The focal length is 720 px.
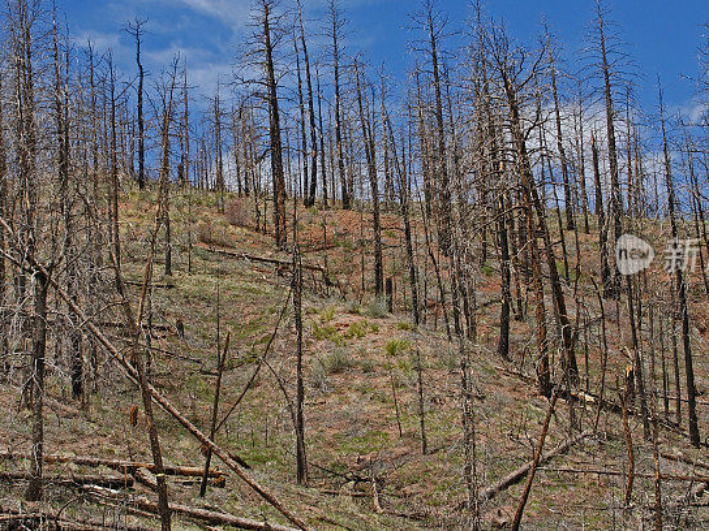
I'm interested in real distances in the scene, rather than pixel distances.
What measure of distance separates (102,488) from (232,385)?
1049cm

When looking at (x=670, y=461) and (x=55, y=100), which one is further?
(x=670, y=461)

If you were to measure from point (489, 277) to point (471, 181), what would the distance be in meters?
25.2

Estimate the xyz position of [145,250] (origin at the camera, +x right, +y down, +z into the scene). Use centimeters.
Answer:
(-938, -68, 3274)

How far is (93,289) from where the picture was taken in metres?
10.9

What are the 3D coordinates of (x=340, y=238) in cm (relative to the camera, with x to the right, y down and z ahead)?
(-74, -149, 3995)

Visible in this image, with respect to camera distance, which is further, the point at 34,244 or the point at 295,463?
the point at 295,463

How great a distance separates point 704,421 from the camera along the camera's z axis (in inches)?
1019

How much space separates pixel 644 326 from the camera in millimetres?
32972

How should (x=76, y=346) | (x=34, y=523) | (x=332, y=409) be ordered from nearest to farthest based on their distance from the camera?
(x=34, y=523), (x=76, y=346), (x=332, y=409)

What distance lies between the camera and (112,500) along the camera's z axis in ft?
41.1

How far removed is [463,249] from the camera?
12097mm

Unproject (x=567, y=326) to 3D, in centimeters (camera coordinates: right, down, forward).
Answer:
(330, 94, 1102)

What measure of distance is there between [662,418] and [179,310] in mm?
17983

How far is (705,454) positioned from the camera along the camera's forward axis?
21.7 m

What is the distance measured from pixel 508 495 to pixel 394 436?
379 cm

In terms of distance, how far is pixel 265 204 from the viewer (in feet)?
135

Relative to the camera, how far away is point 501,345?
1009 inches

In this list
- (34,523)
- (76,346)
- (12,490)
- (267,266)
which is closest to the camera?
(34,523)

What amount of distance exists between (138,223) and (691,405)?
1011 inches

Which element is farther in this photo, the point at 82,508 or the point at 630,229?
the point at 630,229

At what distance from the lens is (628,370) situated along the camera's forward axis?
33.6 ft

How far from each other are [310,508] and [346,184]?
30722mm
